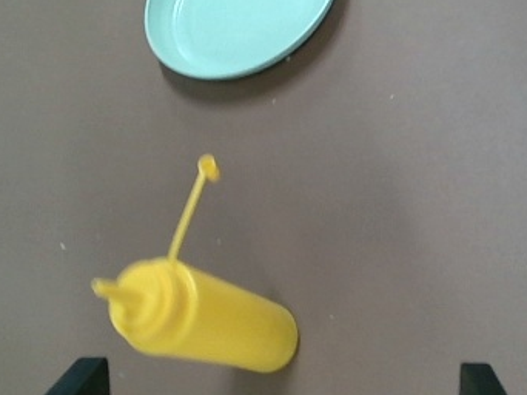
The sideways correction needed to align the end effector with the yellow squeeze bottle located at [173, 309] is 2.5 inches left.
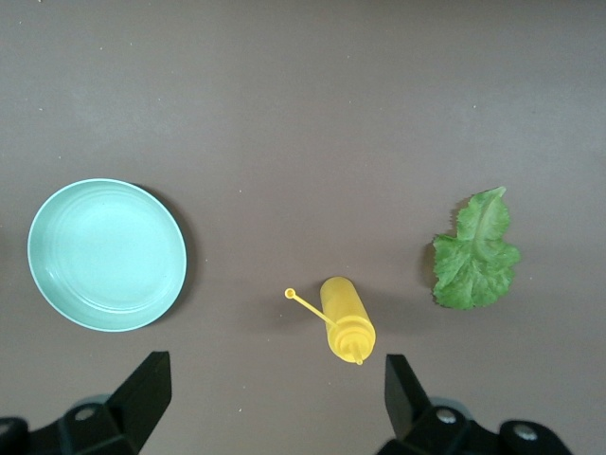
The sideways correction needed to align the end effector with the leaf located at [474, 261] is 9.3 inches right.
